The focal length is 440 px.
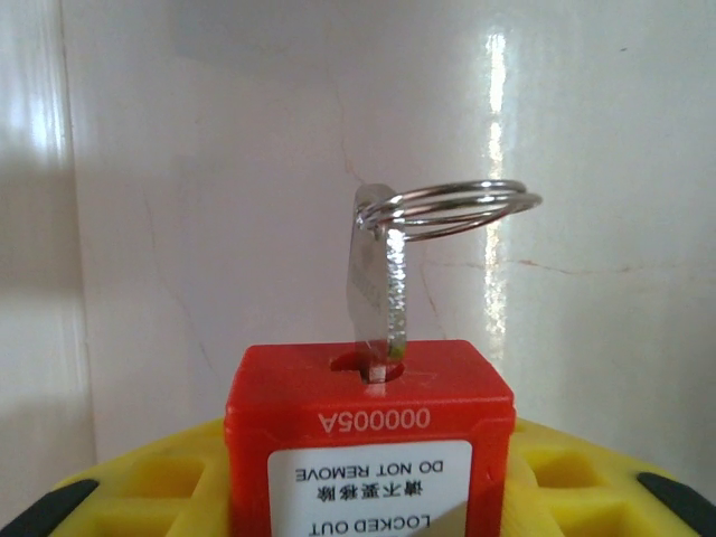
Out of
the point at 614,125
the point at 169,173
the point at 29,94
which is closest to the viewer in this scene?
the point at 614,125

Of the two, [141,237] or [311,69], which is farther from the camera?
[141,237]

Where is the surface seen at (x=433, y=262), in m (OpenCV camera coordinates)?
(0.024, -0.002, 0.139)

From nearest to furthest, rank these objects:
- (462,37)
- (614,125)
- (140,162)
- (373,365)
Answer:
(373,365) → (614,125) → (462,37) → (140,162)

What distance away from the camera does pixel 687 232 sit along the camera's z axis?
91 millimetres

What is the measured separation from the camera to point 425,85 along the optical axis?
0.135 metres

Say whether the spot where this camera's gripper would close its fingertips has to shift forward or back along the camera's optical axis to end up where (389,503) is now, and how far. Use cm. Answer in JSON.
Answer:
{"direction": "back", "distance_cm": 3.5}

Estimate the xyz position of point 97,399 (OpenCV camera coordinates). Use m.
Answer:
(-0.288, 0.146, 0.481)

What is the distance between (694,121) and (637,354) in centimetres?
5.1

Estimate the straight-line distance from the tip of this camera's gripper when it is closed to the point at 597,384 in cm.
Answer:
5.8

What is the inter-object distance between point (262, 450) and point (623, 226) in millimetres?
91

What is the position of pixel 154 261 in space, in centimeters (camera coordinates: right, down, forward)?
(-14.7, -0.5, 31.7)

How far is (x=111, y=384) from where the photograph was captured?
0.433 metres

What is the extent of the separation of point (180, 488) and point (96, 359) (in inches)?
18.87

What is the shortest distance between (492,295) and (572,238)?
0.027 m

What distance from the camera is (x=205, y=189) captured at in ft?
0.816

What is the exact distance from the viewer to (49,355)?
18.89 inches

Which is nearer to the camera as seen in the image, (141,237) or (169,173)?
(169,173)

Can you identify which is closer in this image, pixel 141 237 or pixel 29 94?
pixel 141 237

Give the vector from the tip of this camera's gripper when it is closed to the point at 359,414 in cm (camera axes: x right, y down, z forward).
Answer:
(-0.1, -1.6, -3.8)

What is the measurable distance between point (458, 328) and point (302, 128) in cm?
10.4

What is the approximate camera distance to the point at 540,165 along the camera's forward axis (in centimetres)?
11.2

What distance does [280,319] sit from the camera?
0.204m

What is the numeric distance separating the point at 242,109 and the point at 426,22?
11.2 cm

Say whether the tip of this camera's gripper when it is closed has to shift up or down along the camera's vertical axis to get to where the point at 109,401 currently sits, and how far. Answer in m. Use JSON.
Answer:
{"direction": "down", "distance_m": 0.101}

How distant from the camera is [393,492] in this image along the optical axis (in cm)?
5.8

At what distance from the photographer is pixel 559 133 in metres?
0.108
